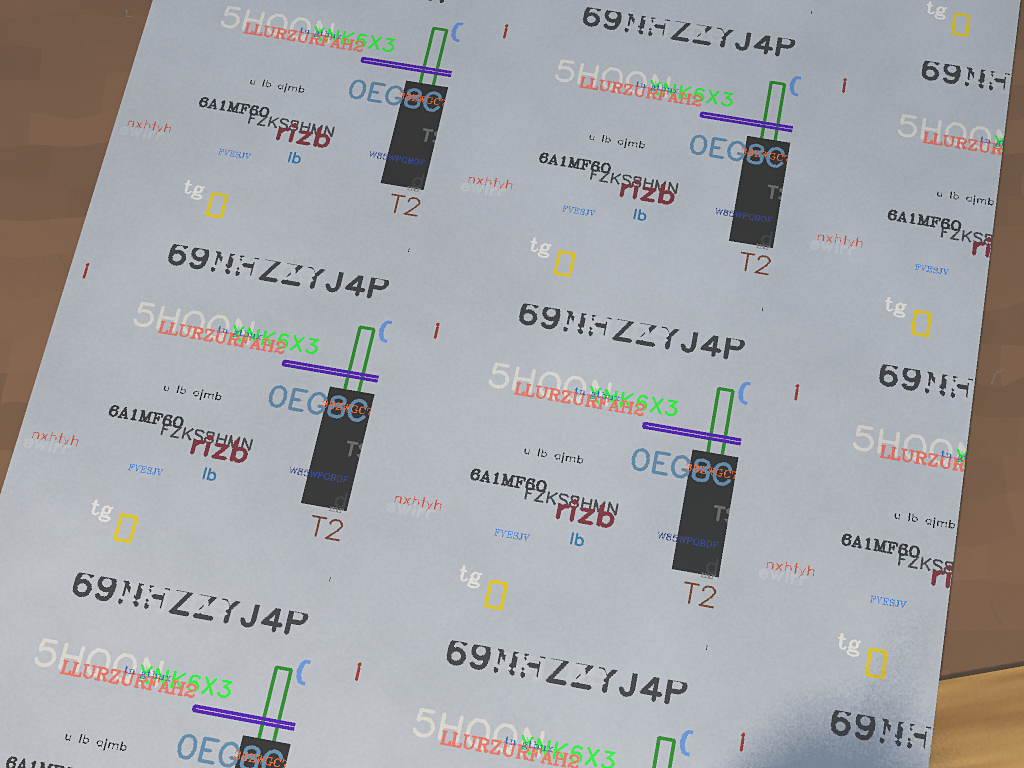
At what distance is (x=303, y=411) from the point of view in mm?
533

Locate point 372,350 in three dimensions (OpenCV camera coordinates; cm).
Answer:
(-3.2, -0.8, 53.9)

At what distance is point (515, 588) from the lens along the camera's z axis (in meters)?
0.514

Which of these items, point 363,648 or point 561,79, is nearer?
point 363,648

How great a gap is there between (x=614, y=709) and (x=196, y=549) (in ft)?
0.323

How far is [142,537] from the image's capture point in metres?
0.520

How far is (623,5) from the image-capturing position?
0.579 metres

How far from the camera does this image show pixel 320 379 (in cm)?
53.6

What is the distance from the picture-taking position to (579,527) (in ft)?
1.707

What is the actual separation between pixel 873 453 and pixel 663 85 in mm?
107

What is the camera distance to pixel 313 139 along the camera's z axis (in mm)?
563

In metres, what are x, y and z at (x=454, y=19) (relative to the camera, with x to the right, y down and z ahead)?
(-0.014, -0.089, 0.578)

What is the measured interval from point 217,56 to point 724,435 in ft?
0.514

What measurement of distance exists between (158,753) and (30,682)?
3.3 cm

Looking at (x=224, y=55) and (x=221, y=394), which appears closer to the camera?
(x=221, y=394)

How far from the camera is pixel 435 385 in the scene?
535 millimetres

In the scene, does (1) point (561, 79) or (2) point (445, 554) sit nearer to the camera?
(2) point (445, 554)

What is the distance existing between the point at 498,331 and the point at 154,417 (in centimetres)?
8.1

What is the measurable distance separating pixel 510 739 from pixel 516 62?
0.170m

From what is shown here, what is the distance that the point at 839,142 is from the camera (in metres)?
0.562

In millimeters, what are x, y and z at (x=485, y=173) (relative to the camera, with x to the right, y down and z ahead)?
(-6, -50, 559)
